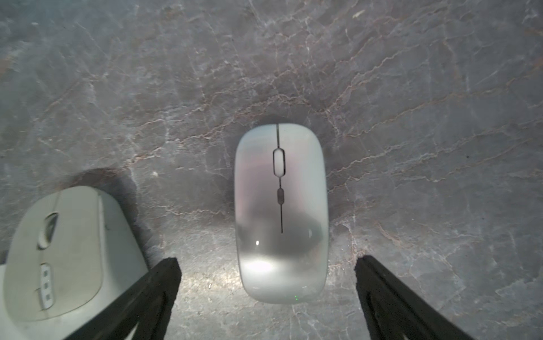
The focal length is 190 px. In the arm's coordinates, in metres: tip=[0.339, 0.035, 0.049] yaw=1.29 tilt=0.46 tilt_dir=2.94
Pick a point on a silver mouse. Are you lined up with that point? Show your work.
Silver mouse: pixel (280, 212)
Where the gripper would land: (270, 253)
Offset right in the picture ≈ 0.007 m
Offset up in the picture ≈ 0.024 m
Picture right, in the arm's axes = (cos(yaw), sin(yaw)) = (cos(1.29), sin(1.29)) = (0.277, 0.961)
Picture up, in the arm's axes = (-sin(yaw), cos(yaw)) = (-0.961, 0.277)
Move = offset right * picture right + offset up * picture up = 0.007 * (0.277, 0.961) + 0.024 * (-0.961, 0.277) = (-0.021, 0.013) m
Goal = tip + move = (0.339, 0.035) + (-0.021, 0.013) = (0.318, 0.048) m
Length of the move = sqrt((-0.021)^2 + 0.013^2) = 0.025 m
Lined up (within 0.02 m)? 0.025 >= 0.02, so no
